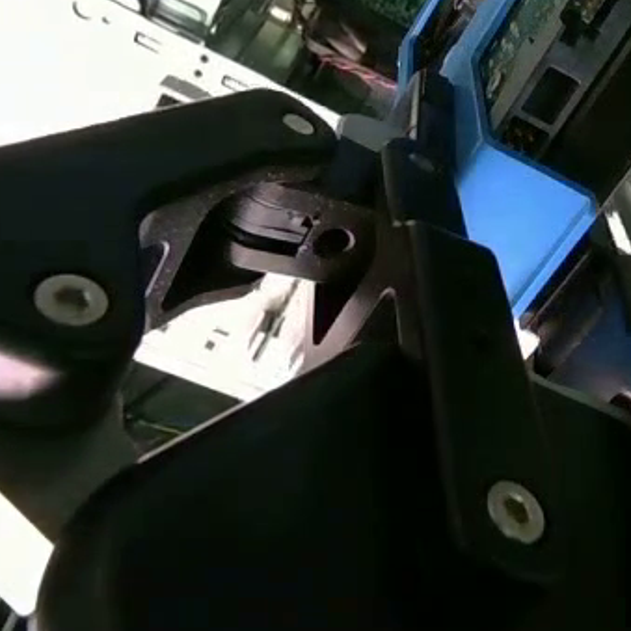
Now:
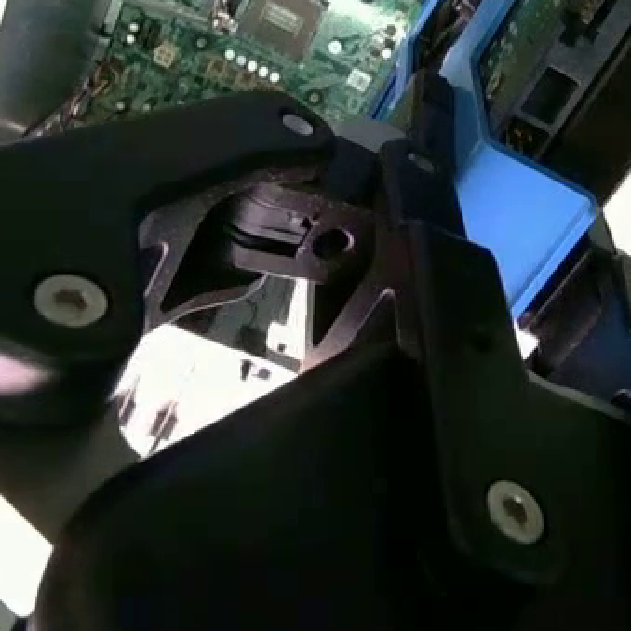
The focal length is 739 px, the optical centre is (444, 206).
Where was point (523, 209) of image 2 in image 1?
moved
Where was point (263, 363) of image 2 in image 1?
hidden
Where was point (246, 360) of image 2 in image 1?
hidden
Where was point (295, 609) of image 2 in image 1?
on the gripper
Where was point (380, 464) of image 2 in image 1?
on the gripper
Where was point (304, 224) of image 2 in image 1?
moved
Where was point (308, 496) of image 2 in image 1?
on the gripper
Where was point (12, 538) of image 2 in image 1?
on the gripper
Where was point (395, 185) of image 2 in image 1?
on the gripper
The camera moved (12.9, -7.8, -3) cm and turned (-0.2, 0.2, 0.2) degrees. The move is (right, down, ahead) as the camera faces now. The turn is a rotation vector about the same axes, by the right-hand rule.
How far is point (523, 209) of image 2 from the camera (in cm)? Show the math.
Match in image 1: it moved, so can't triangulate
Depth: about 12.8 cm
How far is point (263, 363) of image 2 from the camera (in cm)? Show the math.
Match in image 1: hidden, so can't triangulate
Depth: about 37.0 cm
